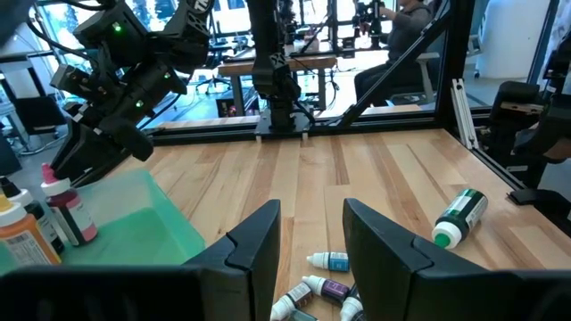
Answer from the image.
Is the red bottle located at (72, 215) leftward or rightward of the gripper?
left
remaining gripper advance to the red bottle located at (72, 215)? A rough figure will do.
9 inches
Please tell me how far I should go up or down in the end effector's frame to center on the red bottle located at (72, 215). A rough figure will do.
down by 5 inches
